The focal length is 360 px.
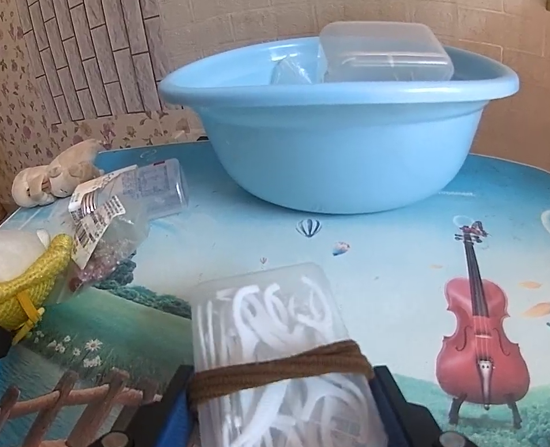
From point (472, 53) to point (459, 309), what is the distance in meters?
0.221

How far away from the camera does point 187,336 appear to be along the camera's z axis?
0.162 meters

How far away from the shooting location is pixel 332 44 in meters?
0.142

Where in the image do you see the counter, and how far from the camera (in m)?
(403, 248), 0.195 m

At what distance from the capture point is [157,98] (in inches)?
37.24

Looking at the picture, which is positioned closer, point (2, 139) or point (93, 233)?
point (93, 233)

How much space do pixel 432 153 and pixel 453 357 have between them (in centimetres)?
11.3

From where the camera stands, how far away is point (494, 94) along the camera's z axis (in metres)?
0.146

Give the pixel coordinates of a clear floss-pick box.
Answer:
(282, 392)

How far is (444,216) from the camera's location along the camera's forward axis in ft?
0.710

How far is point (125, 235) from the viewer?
203 mm

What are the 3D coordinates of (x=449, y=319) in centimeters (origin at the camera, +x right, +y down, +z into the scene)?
(8.3, 4.3, 14.9)

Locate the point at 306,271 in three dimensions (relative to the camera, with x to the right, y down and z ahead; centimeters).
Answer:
(1.2, 1.9, 13.7)

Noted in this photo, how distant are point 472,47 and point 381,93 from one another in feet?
2.136

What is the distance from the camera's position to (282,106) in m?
0.159

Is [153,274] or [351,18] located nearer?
[153,274]

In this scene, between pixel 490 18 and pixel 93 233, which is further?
pixel 490 18

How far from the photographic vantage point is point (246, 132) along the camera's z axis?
190mm

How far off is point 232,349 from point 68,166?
0.299m
